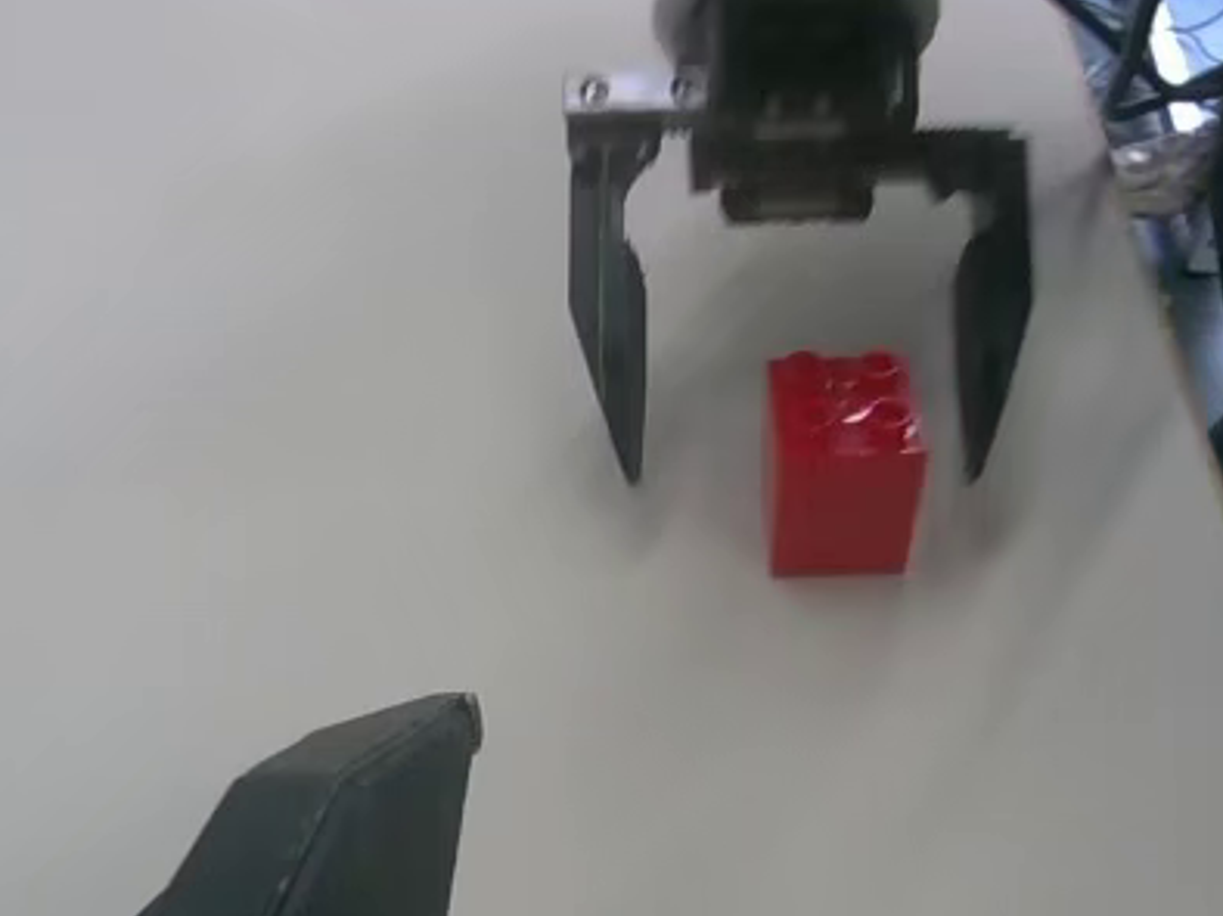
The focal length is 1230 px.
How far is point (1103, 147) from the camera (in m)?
0.35
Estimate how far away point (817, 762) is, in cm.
23.2
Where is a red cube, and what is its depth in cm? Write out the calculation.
Pixel: (845, 448)
Edge pixels: (848, 358), (848, 572)
Apparent size = 572 − 358 = 214 px
True size ≈ 4.5 cm
Depth = focal length × true size / apparent size = 1230 × 4.5 / 214 = 25.9 cm
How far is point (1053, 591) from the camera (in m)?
0.26
